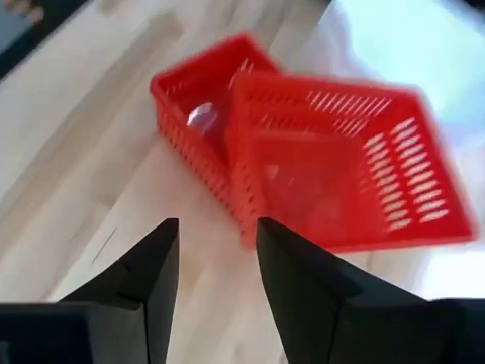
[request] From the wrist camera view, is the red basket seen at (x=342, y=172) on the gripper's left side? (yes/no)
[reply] No.
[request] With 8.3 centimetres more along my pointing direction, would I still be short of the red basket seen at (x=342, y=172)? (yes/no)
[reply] Yes.
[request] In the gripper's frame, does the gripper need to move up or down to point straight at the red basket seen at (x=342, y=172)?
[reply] Down.
